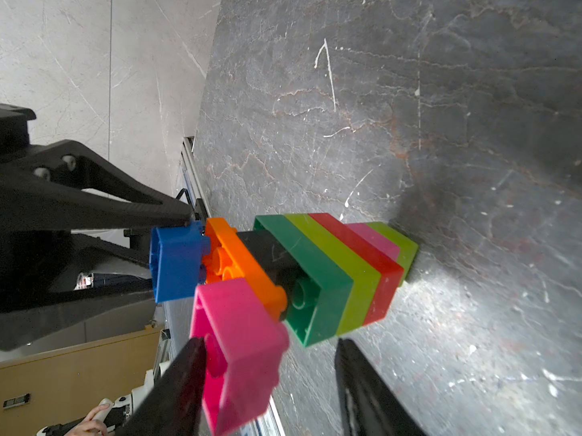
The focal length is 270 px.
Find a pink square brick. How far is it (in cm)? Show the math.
Location: (247, 341)
Edge pixels: (207, 360), (288, 346)
Size in pixels = √((288 − 207)² + (360 − 346)²) = 82 px
Physical size ≈ 2.6 cm
Depth = focal length × physical size / size in pixels = 270 × 2.6 / 82 = 8.6 cm
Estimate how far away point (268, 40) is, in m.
0.35
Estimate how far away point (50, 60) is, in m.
0.51
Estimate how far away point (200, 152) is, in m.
0.60
